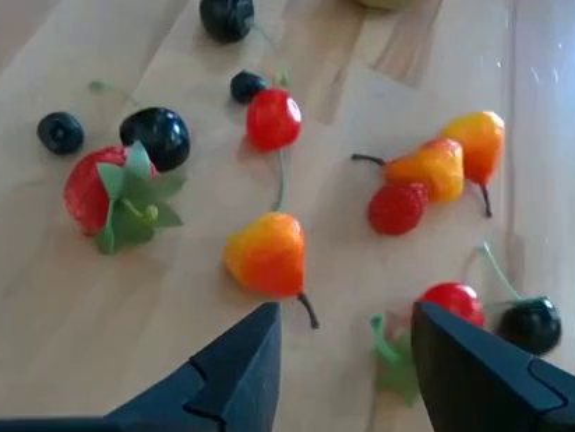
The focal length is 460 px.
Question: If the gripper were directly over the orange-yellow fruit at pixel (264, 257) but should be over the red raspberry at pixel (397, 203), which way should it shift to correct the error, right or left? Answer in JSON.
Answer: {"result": "right"}

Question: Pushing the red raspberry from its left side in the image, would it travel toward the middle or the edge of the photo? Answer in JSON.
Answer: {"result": "the edge"}

